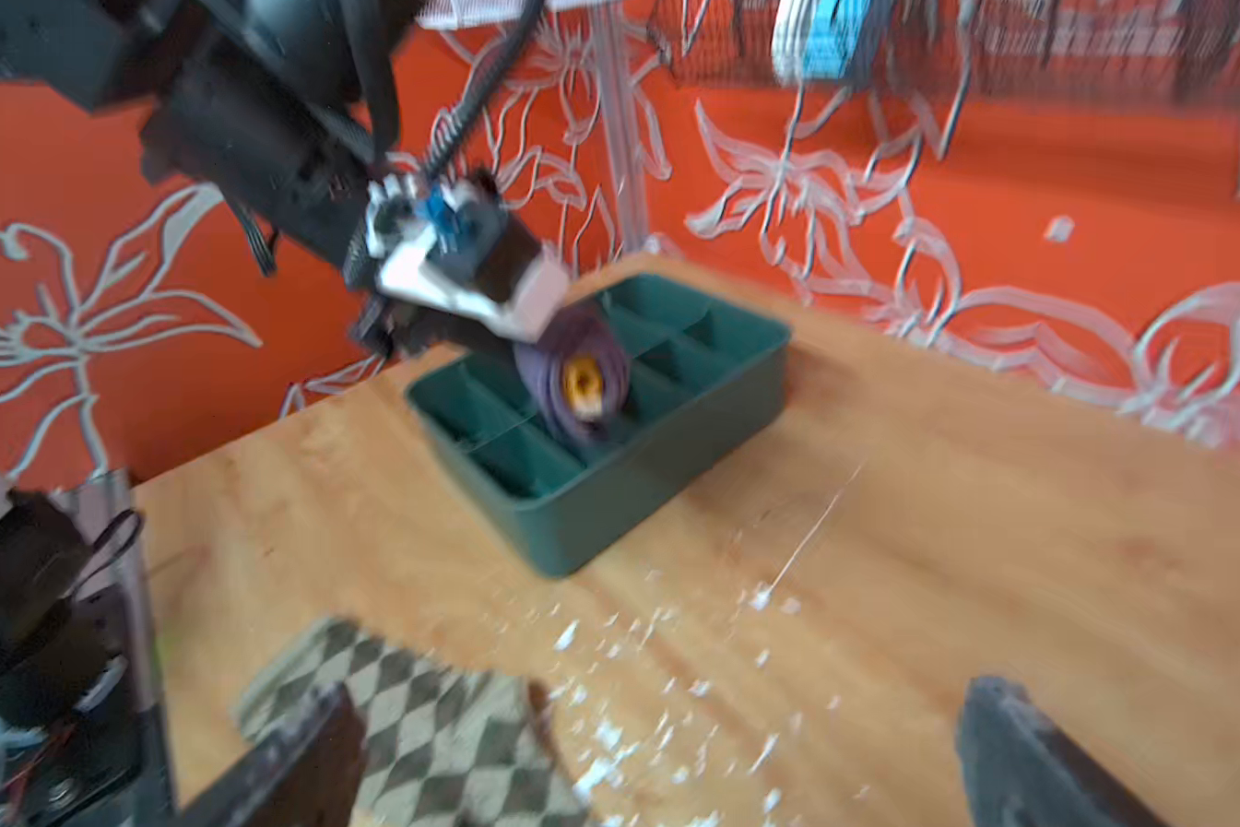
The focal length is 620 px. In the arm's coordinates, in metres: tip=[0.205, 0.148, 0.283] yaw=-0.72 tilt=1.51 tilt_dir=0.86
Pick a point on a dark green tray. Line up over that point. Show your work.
Dark green tray: at (661, 480)
Spot straight below the gripper: below the image
Gap right in the image ≈ -0.034 m
Gap up in the image ≈ 0.330 m
Image right, in the arm's axes = (cos(yaw), sin(yaw)) = (cos(-0.72), sin(-0.72)) = (0.752, -0.659)
Image up, in the arm's axes = (-sin(yaw), cos(yaw)) = (0.659, 0.752)
Move = gap right × image right + gap up × image up = -0.034 × (0.752, -0.659) + 0.330 × (0.659, 0.752) = (0.192, 0.271) m
Goal = tip + move = (0.205, 0.148) + (0.192, 0.271) = (0.397, 0.419) m
Length of the move = √(0.192² + 0.271²) = 0.332 m
Already lined up (within 0.02 m)? 0.332 ≥ 0.02, so no
